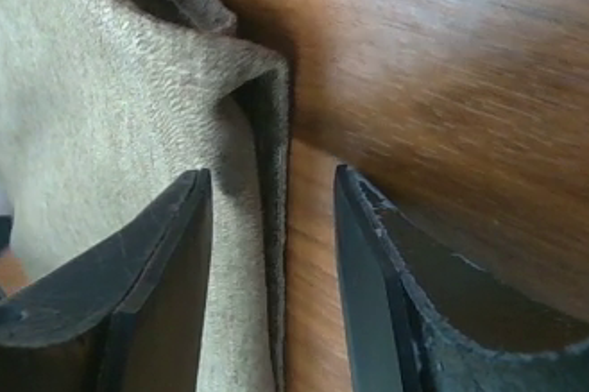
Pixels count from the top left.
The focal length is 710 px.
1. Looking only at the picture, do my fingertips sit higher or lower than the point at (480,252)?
In the picture, the fingertips appear higher than the point at (480,252).
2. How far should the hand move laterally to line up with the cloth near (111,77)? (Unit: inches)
My estimate is 1.8 inches to the left.
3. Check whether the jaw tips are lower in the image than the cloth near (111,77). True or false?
True.
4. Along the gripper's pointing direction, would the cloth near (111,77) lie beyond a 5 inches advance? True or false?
false
